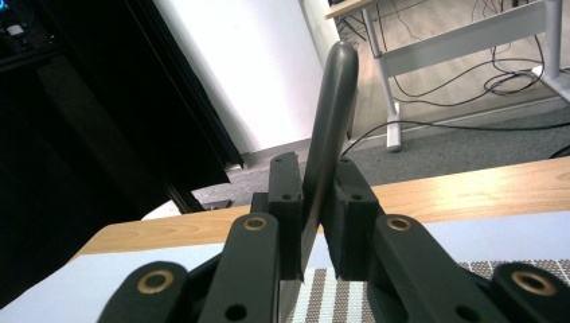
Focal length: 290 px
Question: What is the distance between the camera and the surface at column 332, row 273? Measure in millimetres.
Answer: 262 millimetres

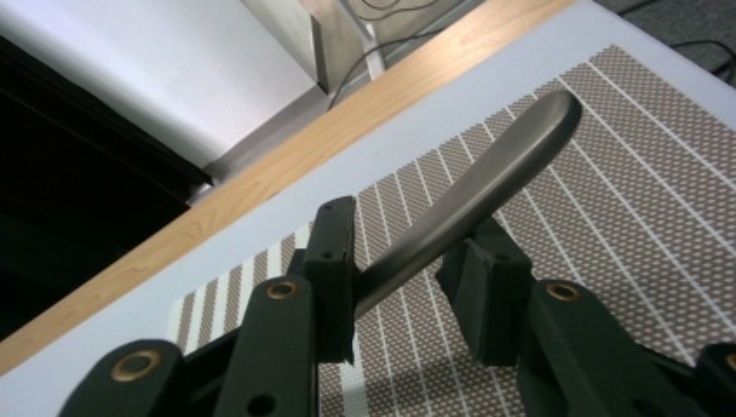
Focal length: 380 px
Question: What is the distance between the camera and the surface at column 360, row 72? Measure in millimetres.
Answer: 1647 millimetres

